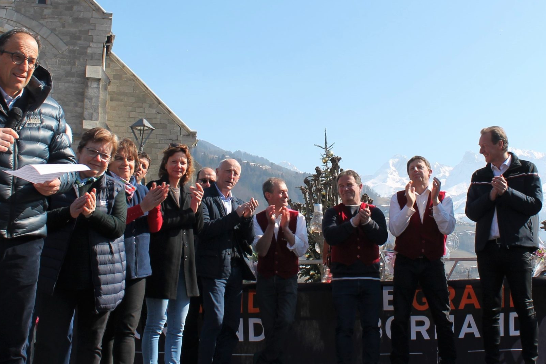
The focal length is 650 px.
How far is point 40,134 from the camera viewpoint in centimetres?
346

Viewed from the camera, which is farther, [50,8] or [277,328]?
[50,8]

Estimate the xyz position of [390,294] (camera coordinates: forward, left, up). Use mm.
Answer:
(6623, -1189, -1134)

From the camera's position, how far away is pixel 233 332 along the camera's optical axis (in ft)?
19.4

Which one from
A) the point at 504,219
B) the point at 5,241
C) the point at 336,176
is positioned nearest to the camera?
the point at 5,241

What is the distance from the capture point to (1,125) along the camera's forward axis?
10.8 ft

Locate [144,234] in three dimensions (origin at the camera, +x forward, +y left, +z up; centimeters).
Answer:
(508, 101, -41)

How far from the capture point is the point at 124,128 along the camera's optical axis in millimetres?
23986

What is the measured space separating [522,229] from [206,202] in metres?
2.80

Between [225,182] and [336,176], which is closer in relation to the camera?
[225,182]

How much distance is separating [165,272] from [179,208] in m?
0.55

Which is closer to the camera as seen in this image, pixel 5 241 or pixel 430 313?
pixel 5 241

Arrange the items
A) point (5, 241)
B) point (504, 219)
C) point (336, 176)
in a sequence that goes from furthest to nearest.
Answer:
point (336, 176), point (504, 219), point (5, 241)

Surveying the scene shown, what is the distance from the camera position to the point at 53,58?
22426mm

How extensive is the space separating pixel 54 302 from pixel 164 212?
1.44m

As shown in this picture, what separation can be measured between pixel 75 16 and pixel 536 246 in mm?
20776

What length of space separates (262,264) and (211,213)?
703 mm

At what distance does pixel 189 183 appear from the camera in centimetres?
591

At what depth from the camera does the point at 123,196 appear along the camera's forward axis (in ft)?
14.7

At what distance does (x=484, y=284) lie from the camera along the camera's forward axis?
5782mm

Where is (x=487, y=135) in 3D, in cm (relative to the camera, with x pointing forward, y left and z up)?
(592, -196, 43)

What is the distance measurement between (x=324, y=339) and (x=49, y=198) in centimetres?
342

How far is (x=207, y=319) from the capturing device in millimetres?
5735
